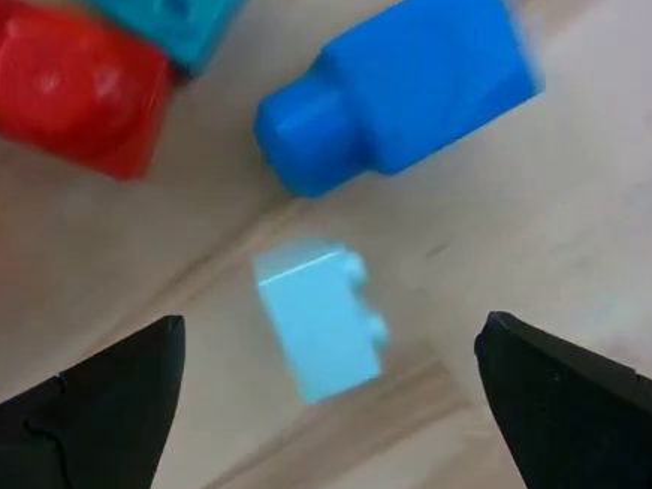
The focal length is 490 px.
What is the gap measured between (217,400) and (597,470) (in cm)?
10.0

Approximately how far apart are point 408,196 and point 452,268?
25mm

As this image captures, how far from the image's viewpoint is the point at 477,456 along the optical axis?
15.9cm

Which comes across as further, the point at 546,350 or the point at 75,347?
the point at 75,347

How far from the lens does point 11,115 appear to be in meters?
0.087

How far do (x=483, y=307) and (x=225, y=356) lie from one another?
79 mm

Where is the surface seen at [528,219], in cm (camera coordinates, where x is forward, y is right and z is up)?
(14.8, 5.9, 0.7)

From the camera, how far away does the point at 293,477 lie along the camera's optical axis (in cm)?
14.9

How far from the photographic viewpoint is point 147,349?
0.083m

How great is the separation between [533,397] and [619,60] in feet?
0.355

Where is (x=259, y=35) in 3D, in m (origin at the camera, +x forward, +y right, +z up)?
(0.127, -0.018, 0.055)

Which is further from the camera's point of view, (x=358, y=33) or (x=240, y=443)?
(x=240, y=443)

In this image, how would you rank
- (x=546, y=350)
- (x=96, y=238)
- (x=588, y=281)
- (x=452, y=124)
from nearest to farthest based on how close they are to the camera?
(x=546, y=350), (x=452, y=124), (x=96, y=238), (x=588, y=281)

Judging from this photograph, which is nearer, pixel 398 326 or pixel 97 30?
pixel 97 30

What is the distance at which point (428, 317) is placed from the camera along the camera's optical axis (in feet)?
0.485

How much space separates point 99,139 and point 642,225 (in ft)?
0.506

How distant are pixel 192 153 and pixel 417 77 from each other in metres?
0.062

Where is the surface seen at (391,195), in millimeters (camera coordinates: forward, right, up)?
(140, 18, 14)

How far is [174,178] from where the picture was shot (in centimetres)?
12.9

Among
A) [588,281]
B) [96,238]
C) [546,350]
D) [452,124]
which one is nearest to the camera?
[546,350]

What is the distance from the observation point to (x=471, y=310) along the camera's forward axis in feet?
0.491

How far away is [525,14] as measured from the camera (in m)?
0.138

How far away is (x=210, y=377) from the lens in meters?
0.140
